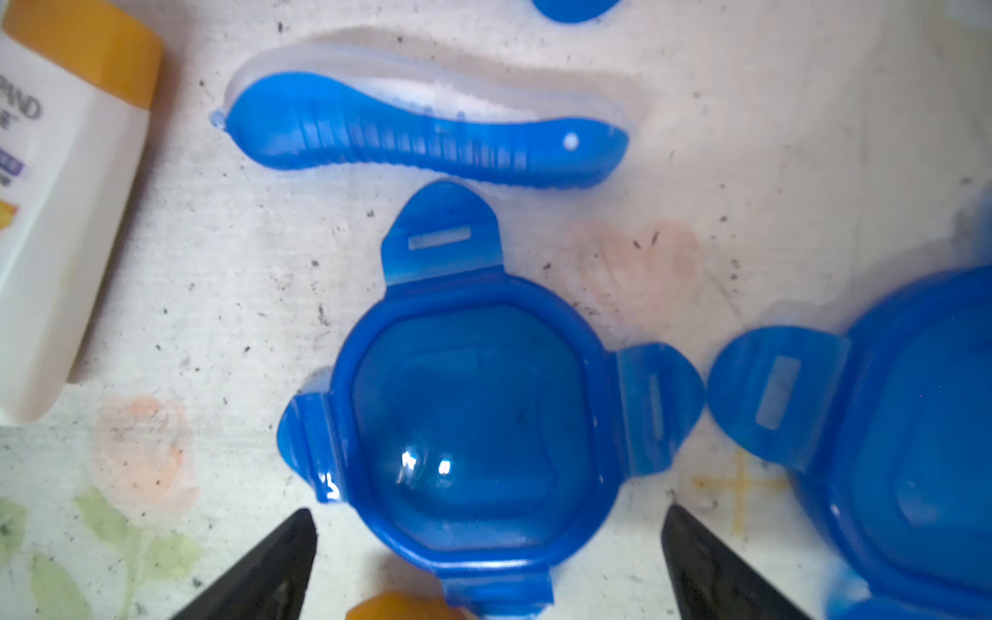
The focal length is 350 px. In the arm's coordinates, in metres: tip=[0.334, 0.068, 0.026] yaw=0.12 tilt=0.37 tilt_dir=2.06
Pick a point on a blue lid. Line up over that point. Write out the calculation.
Blue lid: pixel (477, 424)
Going straight down, the gripper lands at: (493, 498)
Gap right in the image: about -0.005 m
Gap up in the image: about 0.022 m
Image right, in the arm's axes = (cos(yaw), sin(yaw)) = (cos(0.12), sin(0.12)) = (0.993, 0.120)
Image up, in the arm's axes = (-sin(yaw), cos(yaw)) = (-0.120, 0.993)
Move = gap right * image right + gap up * image up = -0.005 * (0.993, 0.120) + 0.022 * (-0.120, 0.993) = (-0.008, 0.021) m
Goal = tip + move = (0.334, 0.068) + (-0.008, 0.021) = (0.326, 0.089) m
Distance to move = sqrt((-0.008)^2 + 0.021^2) = 0.022 m
Lined up to begin with (within 0.02 m)? 0.022 >= 0.02, so no
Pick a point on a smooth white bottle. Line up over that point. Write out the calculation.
Smooth white bottle: pixel (80, 55)
Going straight down, the gripper lands at: (493, 498)
Gap right in the image: about -0.106 m
Gap up in the image: about 0.116 m
Image right, in the arm's axes = (cos(yaw), sin(yaw)) = (cos(0.12), sin(0.12)) = (0.993, 0.120)
Image up, in the arm's axes = (-sin(yaw), cos(yaw)) = (-0.120, 0.993)
Move = gap right * image right + gap up * image up = -0.106 * (0.993, 0.120) + 0.116 * (-0.120, 0.993) = (-0.119, 0.102) m
Goal = tip + move = (0.334, 0.068) + (-0.119, 0.102) = (0.215, 0.170) m
Distance to move = sqrt((-0.119)^2 + 0.102^2) = 0.157 m
Lined up to begin with (within 0.02 m)? 0.157 >= 0.02, so no
